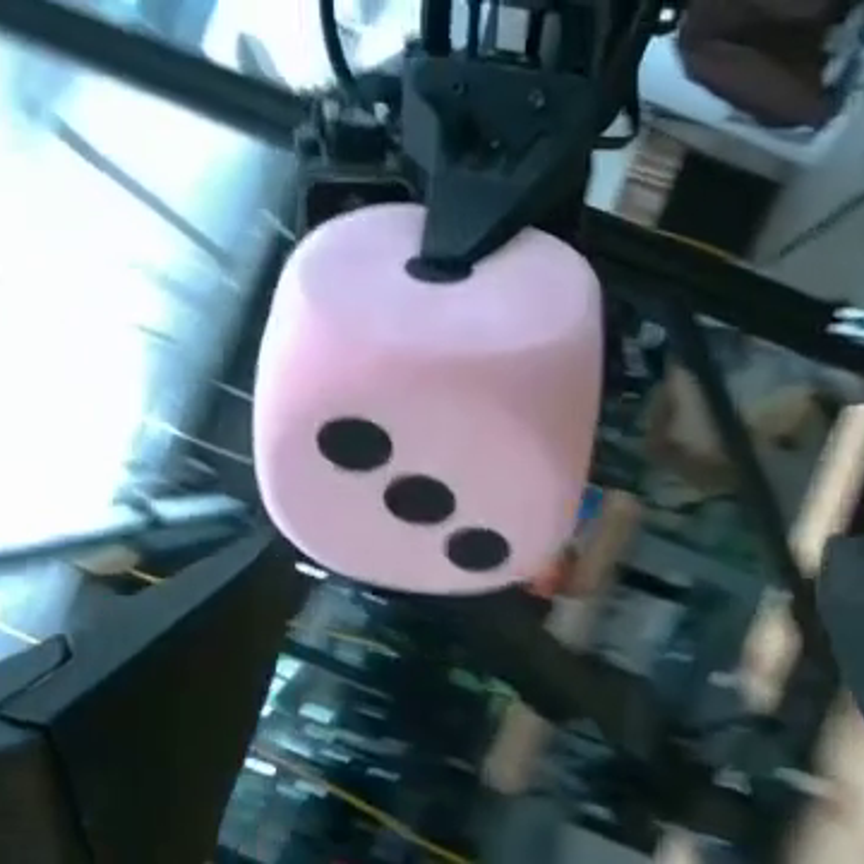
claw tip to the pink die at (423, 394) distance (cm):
7.2
